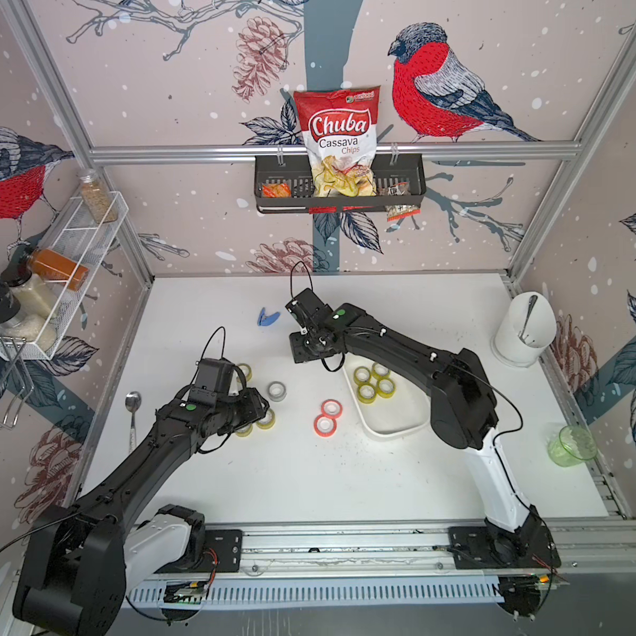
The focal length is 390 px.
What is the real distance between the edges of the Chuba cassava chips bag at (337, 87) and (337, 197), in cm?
22.3
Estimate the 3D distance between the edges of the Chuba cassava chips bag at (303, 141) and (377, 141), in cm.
16.1
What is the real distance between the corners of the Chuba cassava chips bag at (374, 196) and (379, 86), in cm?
22.6
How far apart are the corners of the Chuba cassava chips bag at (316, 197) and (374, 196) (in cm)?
13.6
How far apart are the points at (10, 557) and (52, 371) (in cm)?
54.2
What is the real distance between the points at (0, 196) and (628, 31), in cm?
126.2
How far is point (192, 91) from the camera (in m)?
0.865
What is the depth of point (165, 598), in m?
0.712
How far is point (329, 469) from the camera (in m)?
0.855
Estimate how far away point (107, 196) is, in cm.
88.1
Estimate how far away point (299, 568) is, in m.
0.734
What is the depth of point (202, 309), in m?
1.135
